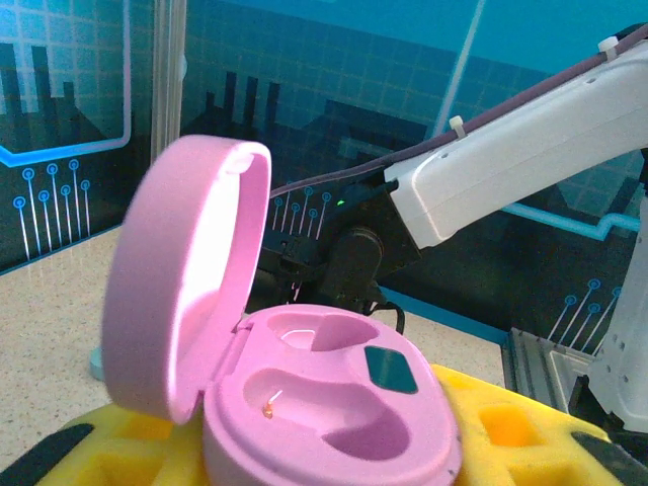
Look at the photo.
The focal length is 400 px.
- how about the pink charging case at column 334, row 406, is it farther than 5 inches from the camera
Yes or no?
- No.
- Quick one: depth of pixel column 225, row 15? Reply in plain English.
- From the lens, pixel column 225, row 15 is about 26.1 inches away.
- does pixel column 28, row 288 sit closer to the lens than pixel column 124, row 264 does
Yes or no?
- No.
